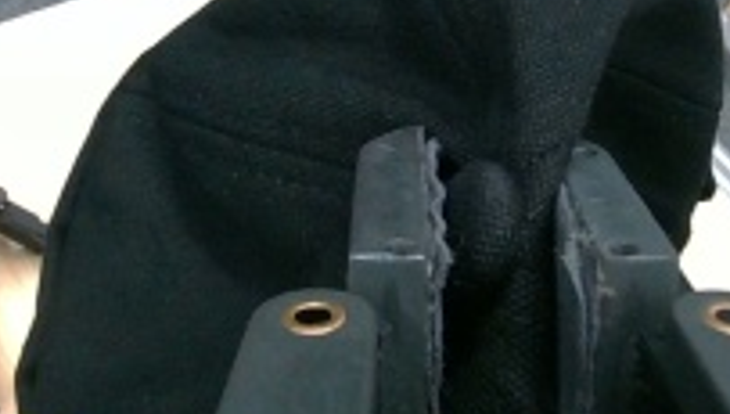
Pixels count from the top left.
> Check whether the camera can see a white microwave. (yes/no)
No
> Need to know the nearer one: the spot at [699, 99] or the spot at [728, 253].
The spot at [699, 99]
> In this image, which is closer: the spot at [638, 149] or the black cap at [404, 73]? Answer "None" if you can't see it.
The black cap at [404, 73]
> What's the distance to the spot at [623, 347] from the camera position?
8.1 cm
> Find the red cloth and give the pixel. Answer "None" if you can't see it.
None
